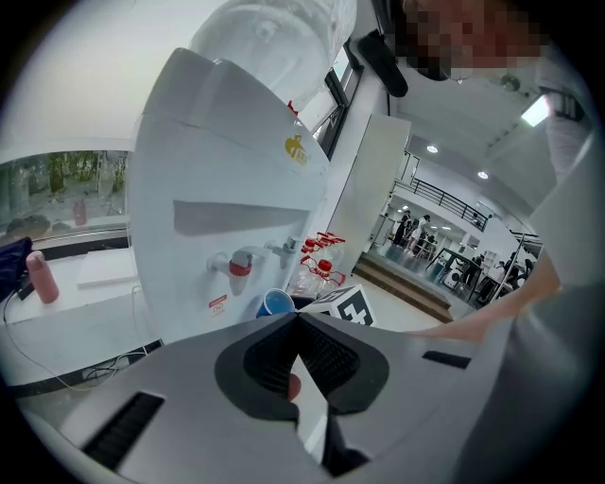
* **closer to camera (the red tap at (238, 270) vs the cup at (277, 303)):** The red tap.
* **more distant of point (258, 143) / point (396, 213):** Point (396, 213).
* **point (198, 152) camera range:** 2.8 in.
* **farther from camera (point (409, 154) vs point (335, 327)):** Point (409, 154).
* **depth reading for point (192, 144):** 2.5 in.
